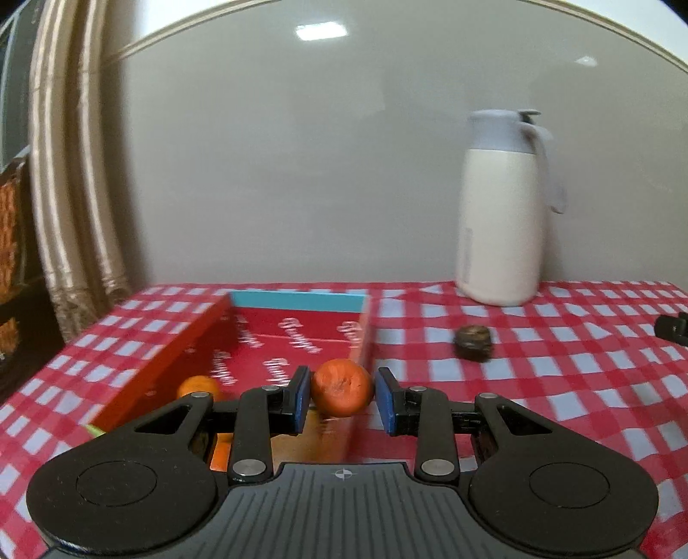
Which of these two is further from the camera: point (301, 468), point (516, 213)? -> point (516, 213)
Need to know the nearer one: point (477, 114) or point (78, 270). -> point (477, 114)
Find the distance between point (516, 213) and point (227, 299). (Unit: m) Round it. Digits only. -> 0.37
Which of point (486, 163) and point (566, 180) is the camera farther from? -> point (566, 180)
I need the actual distance from point (566, 180) to point (477, 114), not the on-screen one. (Unit: m) Round it. Digits only. -> 0.24
depth from camera for point (227, 299)
(Unit: m) Round it. Digits only. -> 0.36
